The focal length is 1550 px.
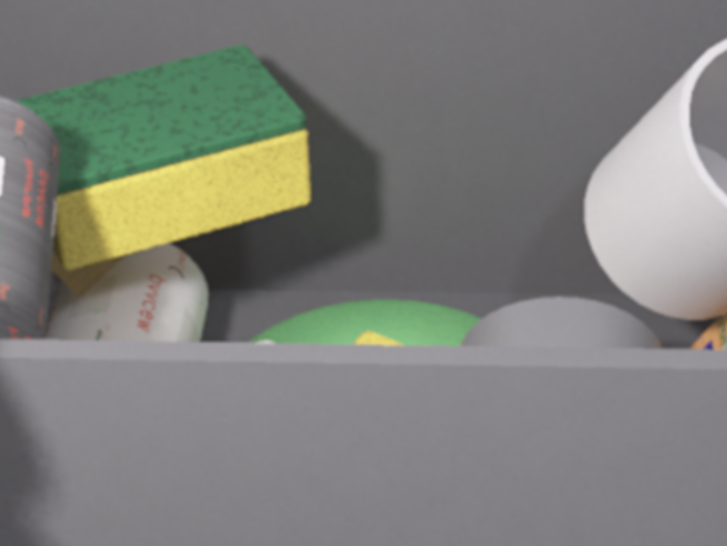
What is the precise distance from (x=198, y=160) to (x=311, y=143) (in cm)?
12.4

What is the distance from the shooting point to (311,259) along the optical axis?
73.7 centimetres

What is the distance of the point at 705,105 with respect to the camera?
61.1 cm

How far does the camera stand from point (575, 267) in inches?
28.78

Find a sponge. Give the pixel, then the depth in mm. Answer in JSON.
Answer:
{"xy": [172, 155], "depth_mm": 571}

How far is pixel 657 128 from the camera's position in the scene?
0.561 m

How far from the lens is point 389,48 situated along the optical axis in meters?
0.663

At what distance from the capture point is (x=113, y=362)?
0.387 metres

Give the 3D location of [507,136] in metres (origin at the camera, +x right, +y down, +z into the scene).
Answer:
(0.063, -0.060, 0.687)

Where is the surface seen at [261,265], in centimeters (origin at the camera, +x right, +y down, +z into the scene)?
(-4.9, -0.4, 74.1)

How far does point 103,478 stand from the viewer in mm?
414

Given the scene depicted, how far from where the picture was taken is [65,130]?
0.586m
